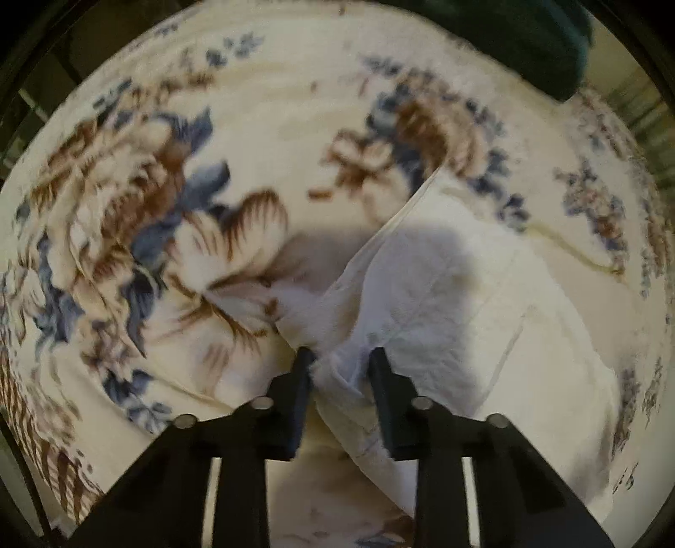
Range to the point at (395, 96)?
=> 17.8 centimeters
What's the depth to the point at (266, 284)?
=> 14.2 centimeters
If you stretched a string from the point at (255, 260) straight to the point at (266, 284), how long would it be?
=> 1.6 centimeters
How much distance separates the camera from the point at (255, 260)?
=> 14.4 centimeters
